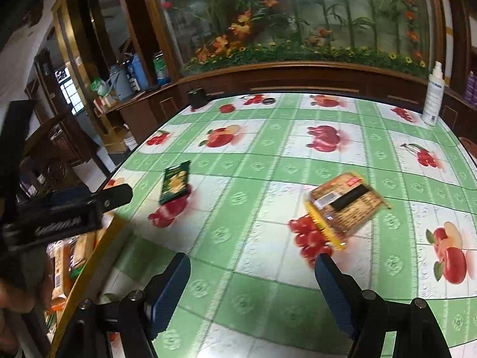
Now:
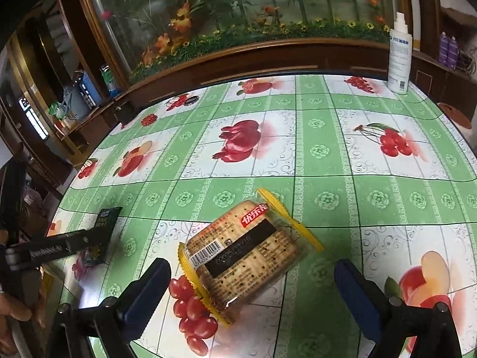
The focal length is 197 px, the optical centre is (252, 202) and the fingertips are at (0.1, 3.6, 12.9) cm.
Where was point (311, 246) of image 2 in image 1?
[384, 205]
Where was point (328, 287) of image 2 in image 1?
[396, 230]
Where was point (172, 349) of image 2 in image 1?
[293, 274]
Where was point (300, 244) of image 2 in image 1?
[382, 200]
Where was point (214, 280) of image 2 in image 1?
[337, 214]
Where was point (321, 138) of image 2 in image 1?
[381, 147]
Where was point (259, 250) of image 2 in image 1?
[361, 199]
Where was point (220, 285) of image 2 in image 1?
[341, 217]
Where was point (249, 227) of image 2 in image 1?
[352, 187]
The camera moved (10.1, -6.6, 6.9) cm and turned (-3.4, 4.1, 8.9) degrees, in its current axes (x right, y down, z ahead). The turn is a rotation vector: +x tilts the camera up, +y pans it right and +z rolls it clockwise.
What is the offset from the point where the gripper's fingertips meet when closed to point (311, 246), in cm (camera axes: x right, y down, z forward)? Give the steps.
In image 1: (384, 205)
Lens distortion: too large to triangulate
Depth ≈ 14.7 cm
Right of the camera ≈ 4.7 cm
Down from the camera ≈ 3.5 cm
Offset = (right, down, depth) - fingertips = (4.7, 3.5, 14.7) - (0.1, 3.6, 12.9) = (4.6, -0.1, 1.8) cm
If I closed now, would that point be between the fingertips? no
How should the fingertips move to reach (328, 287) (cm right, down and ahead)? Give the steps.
In image 1: (396, 230)
Lens distortion: too large to triangulate
Depth ≈ 12.6 cm
Right of the camera ≈ 5.5 cm
Down from the camera ≈ 6.2 cm
Offset = (right, down, depth) - fingertips = (5.5, 6.2, 12.6) - (0.1, 3.6, 12.9) = (5.4, 2.6, -0.3) cm
If I closed now, would that point be between the fingertips? no
